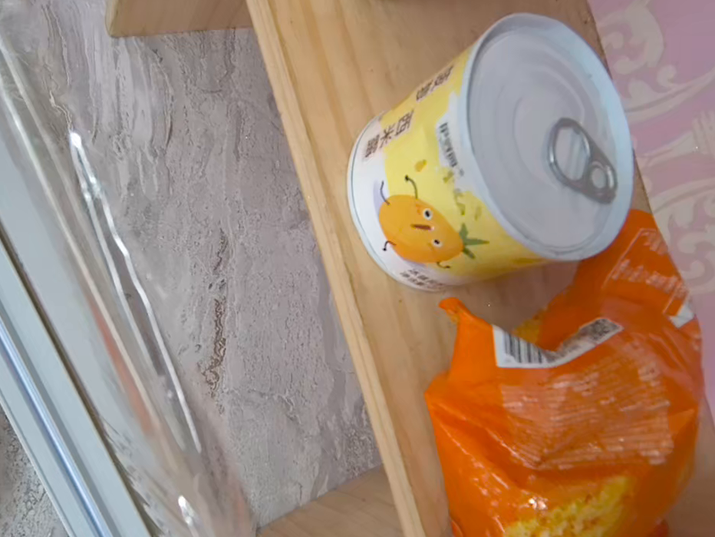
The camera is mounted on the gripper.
i need the depth for the spot at (347, 16)
Measure in inches.
Answer:
9.0 inches, roughly.
Compared with the spot at (505, 340), is the spot at (686, 312) closer to the camera?
Answer:
No.
28 inches — is the spot at (202, 370) closer than that to the camera?
Answer:
Yes.
The spot at (416, 497) is how far from the camera? Measure in inches.
Answer:
8.1 inches from the camera.
